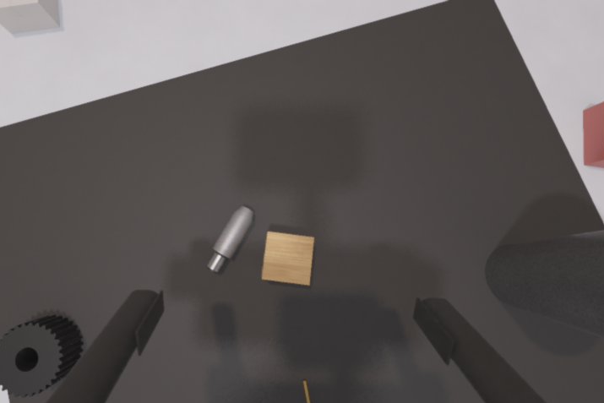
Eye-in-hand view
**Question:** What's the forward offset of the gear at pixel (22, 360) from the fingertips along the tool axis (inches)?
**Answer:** 2.0 in

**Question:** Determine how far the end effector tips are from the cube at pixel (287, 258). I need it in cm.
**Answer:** 7.4 cm

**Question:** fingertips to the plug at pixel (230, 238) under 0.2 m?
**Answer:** yes

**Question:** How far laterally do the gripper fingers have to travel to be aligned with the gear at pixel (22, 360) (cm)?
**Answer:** left by 16.7 cm

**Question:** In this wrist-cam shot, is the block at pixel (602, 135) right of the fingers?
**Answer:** yes

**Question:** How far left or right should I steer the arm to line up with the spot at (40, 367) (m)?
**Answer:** left by 0.151 m

